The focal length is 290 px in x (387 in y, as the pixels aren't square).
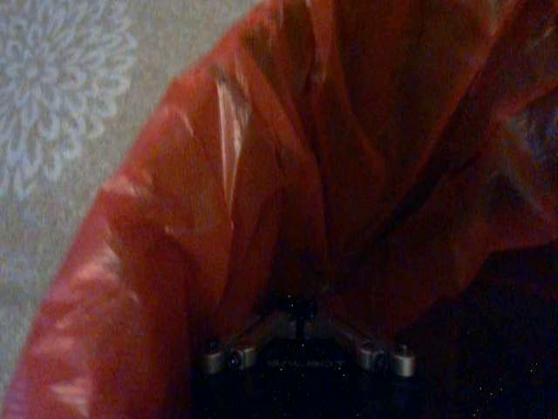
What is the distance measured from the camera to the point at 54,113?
42.1cm

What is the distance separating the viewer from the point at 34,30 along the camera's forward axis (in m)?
0.474

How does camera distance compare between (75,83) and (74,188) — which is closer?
(74,188)

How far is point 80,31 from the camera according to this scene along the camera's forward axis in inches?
18.38

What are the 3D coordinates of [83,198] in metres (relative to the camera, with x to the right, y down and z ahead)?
(-0.268, -0.014, 0.377)

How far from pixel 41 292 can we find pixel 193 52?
1.037 feet

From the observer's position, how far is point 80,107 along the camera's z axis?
421 millimetres

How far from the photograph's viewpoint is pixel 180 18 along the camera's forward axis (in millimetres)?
462

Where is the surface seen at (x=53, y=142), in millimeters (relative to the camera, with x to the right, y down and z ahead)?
(-331, -75, 405)

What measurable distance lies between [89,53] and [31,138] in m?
0.130

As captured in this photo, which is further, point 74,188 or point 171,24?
point 171,24

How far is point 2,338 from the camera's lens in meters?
0.326

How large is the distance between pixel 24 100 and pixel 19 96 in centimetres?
1.2

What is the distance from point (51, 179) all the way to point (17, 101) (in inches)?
5.24

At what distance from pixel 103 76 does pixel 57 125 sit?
0.276 ft

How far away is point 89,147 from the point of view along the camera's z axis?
15.74 inches

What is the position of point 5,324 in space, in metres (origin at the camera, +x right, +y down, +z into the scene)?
(-0.324, 0.097, 0.330)

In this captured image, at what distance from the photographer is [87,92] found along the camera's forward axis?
0.430 meters

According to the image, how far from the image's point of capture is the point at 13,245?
1.181ft

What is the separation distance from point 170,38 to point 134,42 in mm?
59
